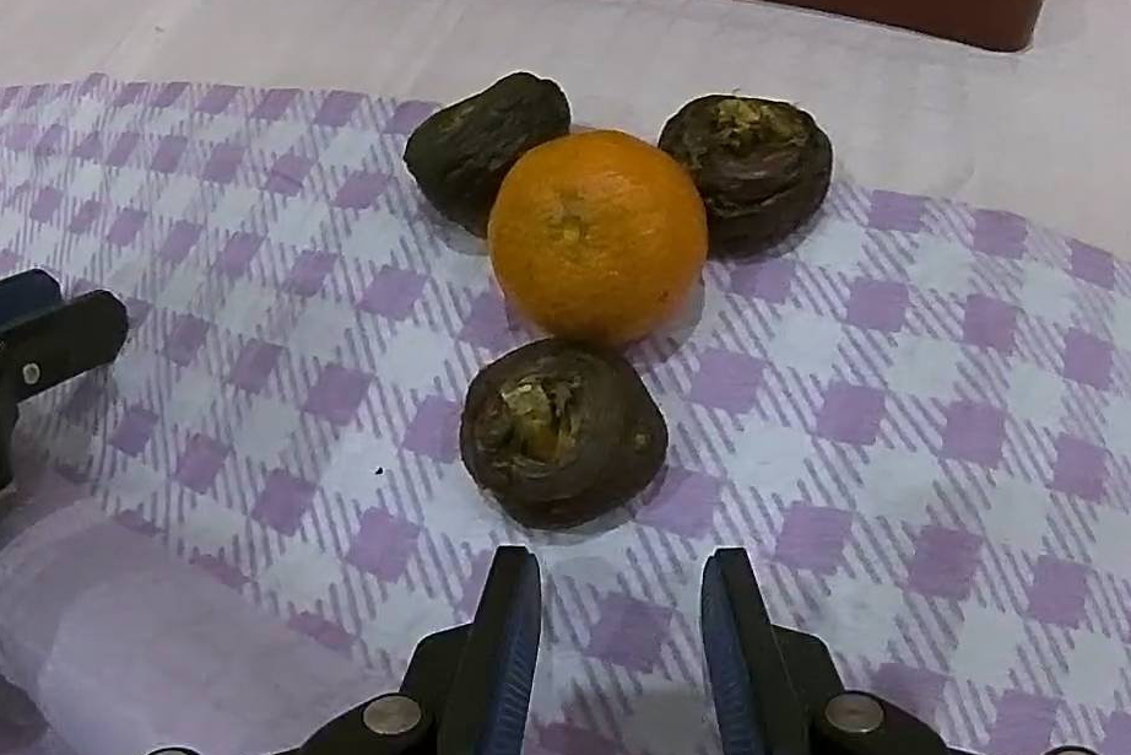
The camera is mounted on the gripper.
will need to grip the dark brown wrinkled fruit seen at (564,432), how wide is it
I need it in m. 0.034 meters
Let me check the distance from the dark brown wrinkled fruit seen at (564,432) to the round brown fruit seen at (756,155). I need it in m. That's roughly 0.071 meters.
